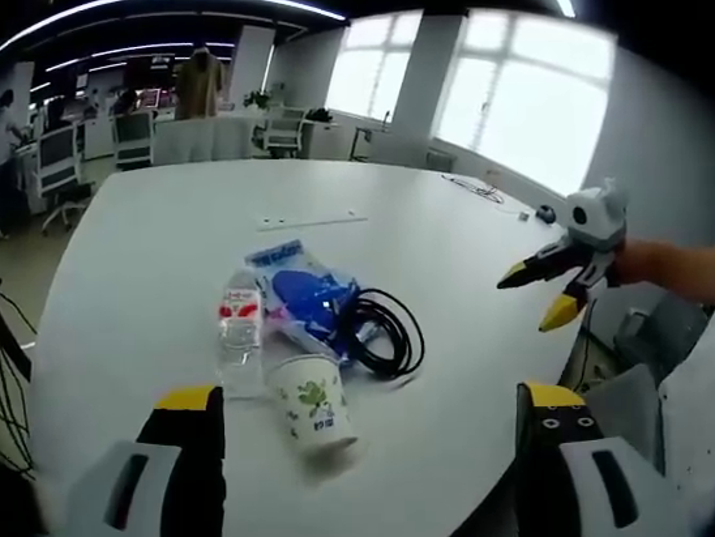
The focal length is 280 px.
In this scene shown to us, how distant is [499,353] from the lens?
1.249ft

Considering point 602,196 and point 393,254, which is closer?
point 602,196

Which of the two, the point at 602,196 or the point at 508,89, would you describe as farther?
the point at 508,89

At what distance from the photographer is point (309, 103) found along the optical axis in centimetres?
461.4

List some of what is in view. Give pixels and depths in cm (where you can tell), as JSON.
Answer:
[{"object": "paper cup", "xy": [313, 405], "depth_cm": 20.3}, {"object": "white table", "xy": [180, 237], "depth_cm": 45.2}, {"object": "coiled black cable", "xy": [380, 333]}, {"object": "blue packet", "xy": [304, 292], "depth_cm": 39.2}, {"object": "water bottle", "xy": [242, 333]}]

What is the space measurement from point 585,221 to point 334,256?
417mm

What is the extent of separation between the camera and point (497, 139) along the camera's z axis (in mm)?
2242

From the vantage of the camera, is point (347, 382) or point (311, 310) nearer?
point (347, 382)

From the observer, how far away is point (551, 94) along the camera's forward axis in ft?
5.43

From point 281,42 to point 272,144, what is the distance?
425.2cm

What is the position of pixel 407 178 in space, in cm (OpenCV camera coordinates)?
(24.0, -43.5, 126.3)

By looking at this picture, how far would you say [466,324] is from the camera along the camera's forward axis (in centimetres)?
42.6

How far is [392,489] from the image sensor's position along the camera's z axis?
0.19 meters

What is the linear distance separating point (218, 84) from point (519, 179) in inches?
120.43

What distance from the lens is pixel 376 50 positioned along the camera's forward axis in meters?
3.14

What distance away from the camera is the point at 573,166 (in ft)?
5.63

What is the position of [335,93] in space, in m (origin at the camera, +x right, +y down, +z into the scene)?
(-0.400, -2.979, 4.009)

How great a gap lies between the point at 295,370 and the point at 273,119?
342.4 cm
